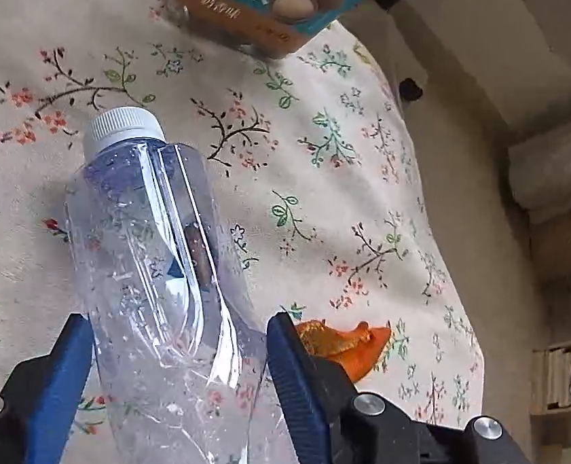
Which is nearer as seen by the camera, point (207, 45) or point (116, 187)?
point (116, 187)

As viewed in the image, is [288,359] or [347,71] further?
[347,71]

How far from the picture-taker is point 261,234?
22.0 centimetres

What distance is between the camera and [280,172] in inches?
9.38

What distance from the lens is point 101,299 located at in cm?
11.0

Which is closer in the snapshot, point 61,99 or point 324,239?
point 61,99

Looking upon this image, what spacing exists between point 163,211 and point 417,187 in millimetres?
330

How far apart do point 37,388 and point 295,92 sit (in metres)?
0.234

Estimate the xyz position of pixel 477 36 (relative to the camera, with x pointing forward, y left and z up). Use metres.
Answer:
(1.119, -0.642, 0.586)

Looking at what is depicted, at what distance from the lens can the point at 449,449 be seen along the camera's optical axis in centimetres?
7.8

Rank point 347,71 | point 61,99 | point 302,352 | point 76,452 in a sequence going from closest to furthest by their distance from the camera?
point 302,352, point 76,452, point 61,99, point 347,71

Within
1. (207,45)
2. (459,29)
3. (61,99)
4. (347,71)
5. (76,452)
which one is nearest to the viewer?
(76,452)

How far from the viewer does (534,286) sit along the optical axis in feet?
4.713

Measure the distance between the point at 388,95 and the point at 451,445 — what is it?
33.3 cm

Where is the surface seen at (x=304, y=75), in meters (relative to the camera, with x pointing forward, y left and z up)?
(0.278, -0.017, 0.107)

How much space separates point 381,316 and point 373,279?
0.085 ft

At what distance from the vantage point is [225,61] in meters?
0.233

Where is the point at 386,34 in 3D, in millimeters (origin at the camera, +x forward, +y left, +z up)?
(720, -210, 364)

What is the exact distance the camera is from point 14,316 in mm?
131

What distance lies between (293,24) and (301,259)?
13.7 cm

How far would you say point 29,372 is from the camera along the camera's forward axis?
0.259 feet

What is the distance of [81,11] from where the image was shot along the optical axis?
180 mm

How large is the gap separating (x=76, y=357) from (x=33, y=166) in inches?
3.81
